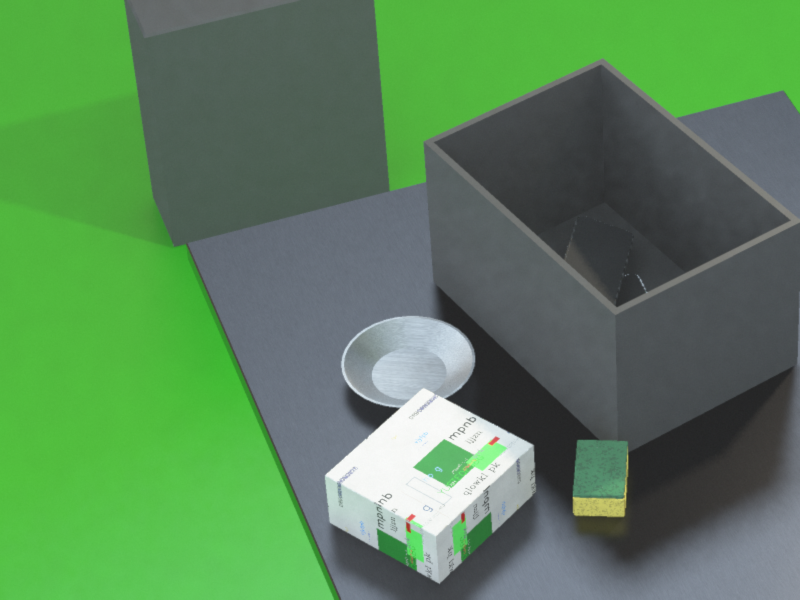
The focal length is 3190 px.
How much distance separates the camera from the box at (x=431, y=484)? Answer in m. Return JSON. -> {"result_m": 3.52}
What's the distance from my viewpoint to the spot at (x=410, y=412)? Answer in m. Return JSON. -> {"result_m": 3.61}
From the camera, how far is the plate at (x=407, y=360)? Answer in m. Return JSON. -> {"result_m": 3.78}
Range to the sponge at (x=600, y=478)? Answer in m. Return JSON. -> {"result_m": 3.57}
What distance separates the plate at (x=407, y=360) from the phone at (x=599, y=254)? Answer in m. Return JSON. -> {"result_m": 0.27}
